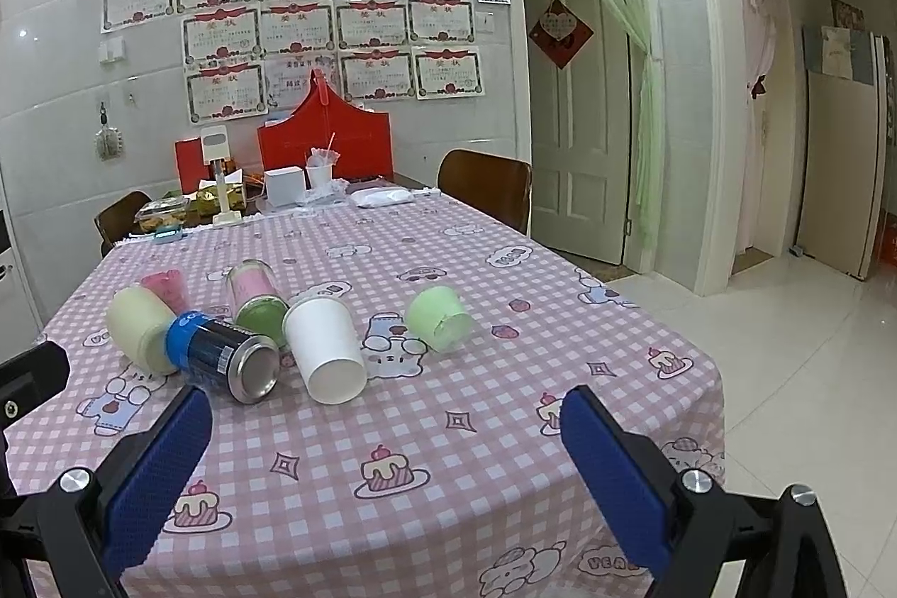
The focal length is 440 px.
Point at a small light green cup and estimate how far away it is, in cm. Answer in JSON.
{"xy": [437, 318], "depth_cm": 41.5}
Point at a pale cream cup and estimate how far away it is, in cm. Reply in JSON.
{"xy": [142, 329], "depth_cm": 39.3}
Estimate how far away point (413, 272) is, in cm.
63.9
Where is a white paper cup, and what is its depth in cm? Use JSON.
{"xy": [326, 348], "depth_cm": 36.5}
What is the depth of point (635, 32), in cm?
166.7
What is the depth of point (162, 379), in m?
0.416
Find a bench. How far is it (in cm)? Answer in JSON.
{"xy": [457, 486], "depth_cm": 27.6}
